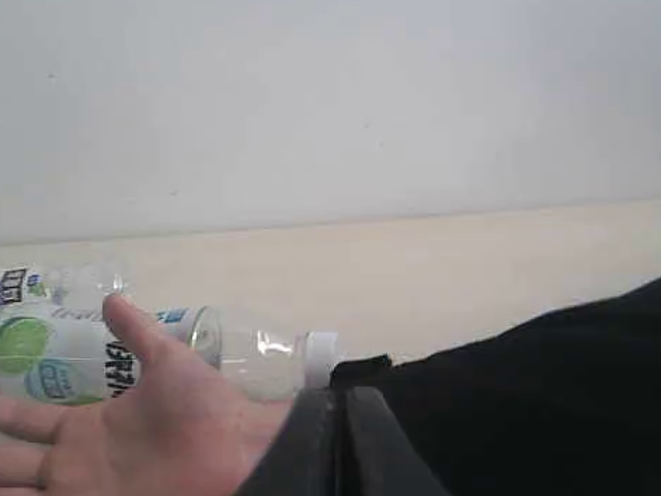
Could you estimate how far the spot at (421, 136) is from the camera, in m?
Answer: About 0.688 meters.
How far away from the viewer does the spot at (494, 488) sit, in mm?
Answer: The camera is 279 millimeters from the spot at (494, 488).
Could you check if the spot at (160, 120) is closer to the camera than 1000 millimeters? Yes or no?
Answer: Yes
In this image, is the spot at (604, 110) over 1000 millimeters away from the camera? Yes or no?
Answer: No
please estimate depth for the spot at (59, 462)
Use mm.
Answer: The depth is 326 millimeters.
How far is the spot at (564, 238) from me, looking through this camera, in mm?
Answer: Estimated at 662 millimeters.
